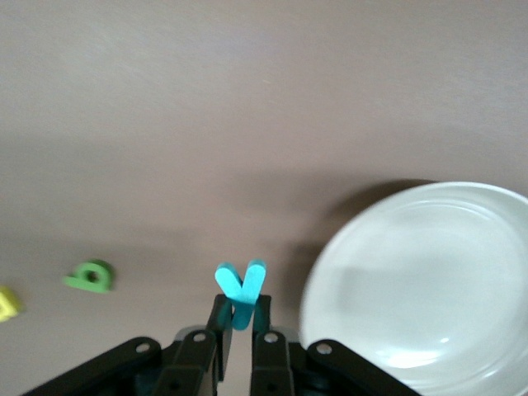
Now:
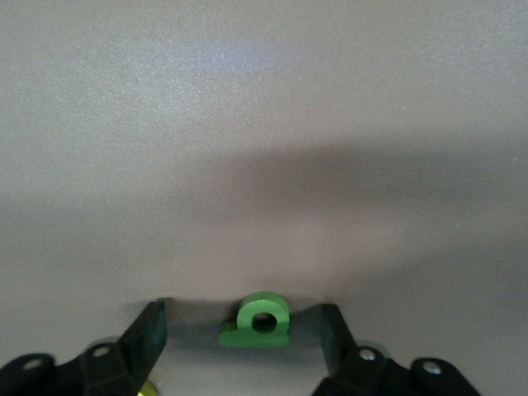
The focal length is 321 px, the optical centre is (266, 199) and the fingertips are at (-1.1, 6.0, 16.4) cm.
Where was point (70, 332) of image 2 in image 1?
out of view
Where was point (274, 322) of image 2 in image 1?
[98, 278]
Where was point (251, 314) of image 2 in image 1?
[84, 270]
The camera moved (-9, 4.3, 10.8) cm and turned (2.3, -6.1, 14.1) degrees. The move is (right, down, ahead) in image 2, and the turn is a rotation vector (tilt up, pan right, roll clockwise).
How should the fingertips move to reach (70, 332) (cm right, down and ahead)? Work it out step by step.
Same point in image 1: out of view, so can't triangulate
Estimated depth ≈ 15.7 cm
Right of the camera = (x - centre x) * depth / focal length = (70 - 266) * 15.7 / 321 = -9.6 cm
Down from the camera = (y - centre y) * depth / focal length = (332 - 199) * 15.7 / 321 = 6.5 cm
From the fingertips = (right, down, depth) - fingertips = (-9.6, 6.5, 15.7) - (-1.1, 6.0, 16.4) = (-8.5, 0.5, -0.7) cm
Would closing now pinch that exact spot? no
